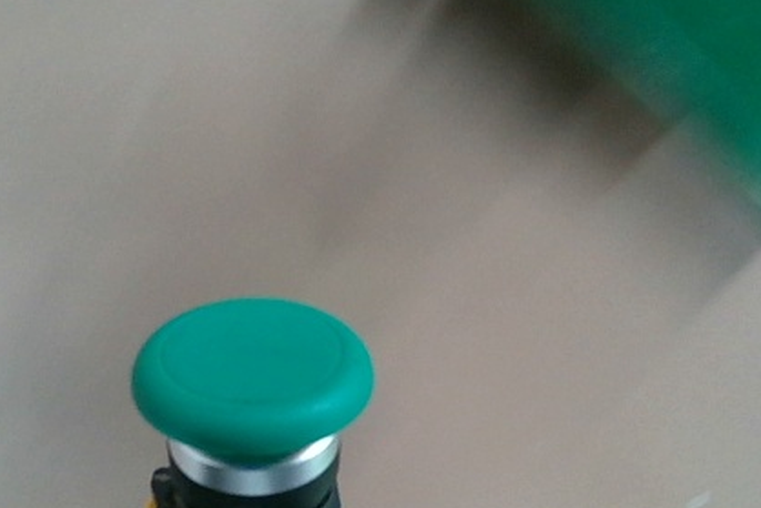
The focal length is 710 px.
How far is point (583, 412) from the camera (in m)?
0.30
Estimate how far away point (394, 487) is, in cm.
30.4
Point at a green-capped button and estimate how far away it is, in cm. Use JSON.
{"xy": [244, 379], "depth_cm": 10.4}
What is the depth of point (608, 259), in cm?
27.2
